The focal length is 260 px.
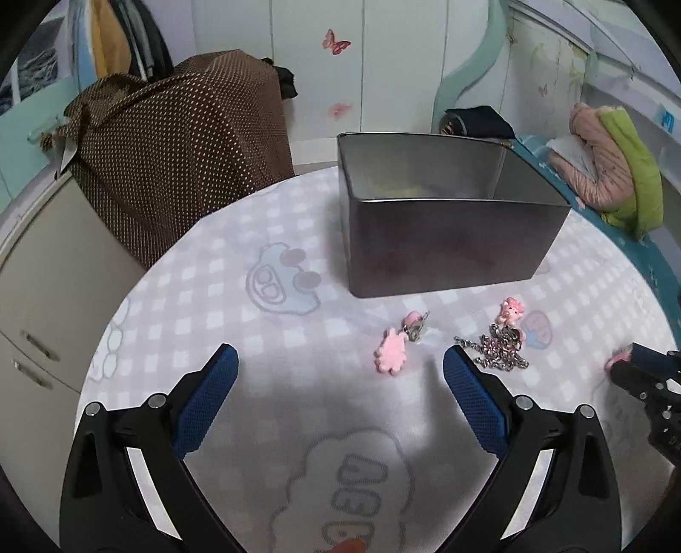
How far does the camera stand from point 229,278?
0.171 metres

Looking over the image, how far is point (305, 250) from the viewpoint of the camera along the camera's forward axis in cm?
18.7

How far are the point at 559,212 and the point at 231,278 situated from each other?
0.219 metres

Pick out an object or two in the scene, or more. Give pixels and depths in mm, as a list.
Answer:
- pink flat charm [390, 352]: 127 mm
- dark metal tin [447, 238]: 125 mm
- brown dotted cloth [170, 141]: 407 mm

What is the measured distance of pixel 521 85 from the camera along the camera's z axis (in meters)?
0.905

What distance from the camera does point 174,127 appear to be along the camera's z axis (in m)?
0.388

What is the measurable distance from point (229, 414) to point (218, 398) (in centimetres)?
3.3

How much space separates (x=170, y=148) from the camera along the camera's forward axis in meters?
0.416

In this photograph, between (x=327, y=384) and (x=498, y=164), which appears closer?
(x=327, y=384)

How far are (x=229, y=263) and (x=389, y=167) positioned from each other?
0.463ft

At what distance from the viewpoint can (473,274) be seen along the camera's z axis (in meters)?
0.150

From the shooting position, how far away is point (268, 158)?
0.669 metres

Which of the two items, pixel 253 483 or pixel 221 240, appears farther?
pixel 221 240

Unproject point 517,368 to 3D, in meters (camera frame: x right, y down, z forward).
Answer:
(0.103, 0.055, 0.119)

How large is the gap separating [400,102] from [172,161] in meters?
1.078

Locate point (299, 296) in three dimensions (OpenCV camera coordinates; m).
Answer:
(-0.025, 0.014, 0.160)

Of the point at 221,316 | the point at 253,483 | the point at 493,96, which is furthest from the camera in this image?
the point at 493,96

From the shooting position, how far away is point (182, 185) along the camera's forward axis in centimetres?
48.1
